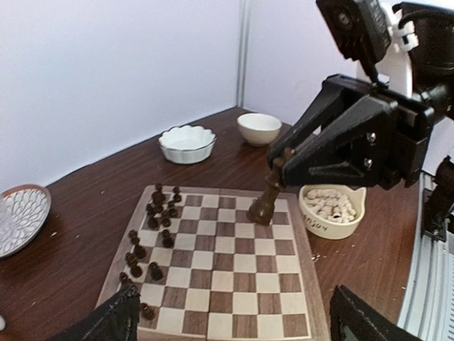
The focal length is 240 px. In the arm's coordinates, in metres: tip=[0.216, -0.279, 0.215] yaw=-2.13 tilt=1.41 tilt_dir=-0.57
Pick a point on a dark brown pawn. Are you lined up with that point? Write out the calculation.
Dark brown pawn: pixel (147, 312)
Spot straight below the gripper: below the picture
Error right in the picture ≈ -0.091 m
Error up in the picture ≈ 0.056 m
Picture right, in the arm's axes = (cos(yaw), sin(yaw)) = (cos(-2.13), sin(-2.13)) = (-0.531, -0.848)
Picture up, in the arm's axes = (-sin(yaw), cos(yaw)) = (0.848, -0.531)
Move = error right × picture right + error up × picture up = -0.091 × (-0.531, -0.848) + 0.056 × (0.848, -0.531) = (0.096, 0.047) m
Target = tip + move = (0.216, -0.279) + (0.096, 0.047) = (0.312, -0.232) m
Length of the move = √(0.096² + 0.047²) = 0.107 m
Lined up (within 0.02 m)? 0.107 ≥ 0.02, so no
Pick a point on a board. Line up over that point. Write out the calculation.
Board: pixel (240, 280)
Spot straight below the gripper: below the picture
Error right in the picture ≈ 0.014 m
Error up in the picture ≈ 0.119 m
Picture right, in the arm's axes = (cos(yaw), sin(yaw)) = (cos(-2.13), sin(-2.13)) = (-0.531, -0.848)
Picture up, in the arm's axes = (-sin(yaw), cos(yaw)) = (0.848, -0.531)
Move = error right × picture right + error up × picture up = 0.014 × (-0.531, -0.848) + 0.119 × (0.848, -0.531) = (0.093, -0.075) m
Target = tip + move = (0.216, -0.279) + (0.093, -0.075) = (0.309, -0.354) m
Length of the move = √(0.093² + (-0.075)²) = 0.119 m
Lined up before moving (within 0.02 m)? 0.119 ≥ 0.02, so no
